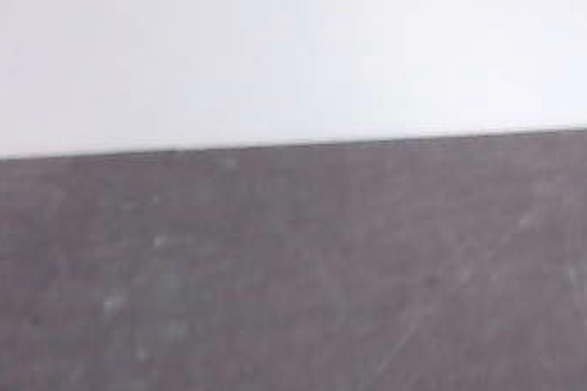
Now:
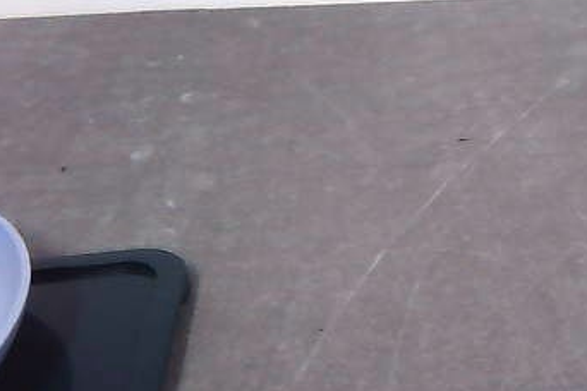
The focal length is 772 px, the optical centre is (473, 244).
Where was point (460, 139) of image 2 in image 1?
[428, 282]
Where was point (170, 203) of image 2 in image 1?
[141, 355]
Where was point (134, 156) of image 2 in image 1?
[107, 306]
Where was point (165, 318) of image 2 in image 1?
out of view
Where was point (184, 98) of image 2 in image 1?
[158, 243]
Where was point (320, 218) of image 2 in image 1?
[290, 368]
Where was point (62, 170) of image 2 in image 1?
[35, 321]
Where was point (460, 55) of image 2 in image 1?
[428, 195]
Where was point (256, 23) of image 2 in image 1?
[231, 163]
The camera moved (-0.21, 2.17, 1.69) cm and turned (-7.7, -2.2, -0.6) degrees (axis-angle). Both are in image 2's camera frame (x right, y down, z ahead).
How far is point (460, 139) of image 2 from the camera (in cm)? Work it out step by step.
In image 1: (428, 282)
Lens distortion: small
With the camera's turn undone = (428, 282) rotated by (7.7, 2.2, 0.6) degrees = (458, 178)
Disparity in y = 178 - 139 = 39 px
Pixels from centre = 178 - 244 = -66 px
Depth = (focal length * move down - pixels from centre * move ahead) / disparity = (772 * 2.17 - (-66) * 1.69) / 39 = (1675.24 - (-111.54)) / 39 = 1786.78 / 39 = 45.8 cm
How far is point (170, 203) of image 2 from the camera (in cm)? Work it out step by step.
In image 1: (141, 355)
Lens distortion: small
With the camera's turn undone = (141, 355) rotated by (7.7, 2.2, 0.6) degrees = (178, 246)
Disparity in y = 246 - 203 = 43 px
Pixels from centre = 246 - 244 = 2 px
Depth = (focal length * move down - pixels from centre * move ahead) / disparity = (772 * 2.17 - 2 * 1.69) / 43 = (1675.24 - 3.38) / 43 = 1671.86 / 43 = 38.9 cm
